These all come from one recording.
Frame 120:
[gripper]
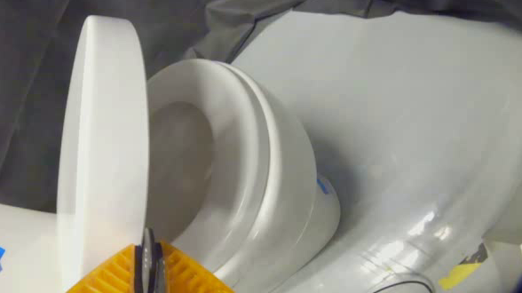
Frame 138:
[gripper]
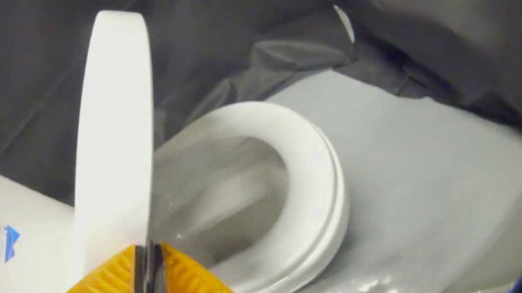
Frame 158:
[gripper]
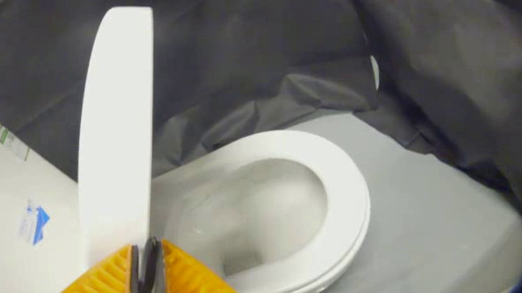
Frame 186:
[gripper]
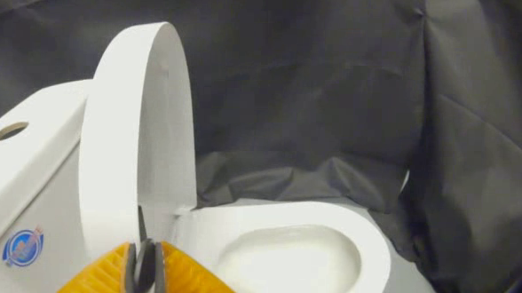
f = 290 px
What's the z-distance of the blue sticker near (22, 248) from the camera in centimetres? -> 17 centimetres.
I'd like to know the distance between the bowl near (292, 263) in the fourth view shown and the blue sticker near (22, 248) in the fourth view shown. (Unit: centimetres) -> 52 centimetres.
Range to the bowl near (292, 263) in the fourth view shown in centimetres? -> 57 centimetres.
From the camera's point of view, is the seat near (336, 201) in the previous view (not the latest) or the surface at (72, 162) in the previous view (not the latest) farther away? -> The surface at (72, 162) in the previous view (not the latest).
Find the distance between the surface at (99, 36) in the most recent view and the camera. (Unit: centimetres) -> 70 centimetres.
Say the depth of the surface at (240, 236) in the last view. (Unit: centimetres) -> 51 centimetres.
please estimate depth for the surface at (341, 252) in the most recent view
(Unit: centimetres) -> 55 centimetres.
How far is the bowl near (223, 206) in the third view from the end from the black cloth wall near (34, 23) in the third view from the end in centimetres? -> 77 centimetres.
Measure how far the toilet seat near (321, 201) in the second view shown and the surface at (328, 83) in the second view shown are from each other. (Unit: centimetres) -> 76 centimetres.
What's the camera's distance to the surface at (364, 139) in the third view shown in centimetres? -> 99 centimetres.
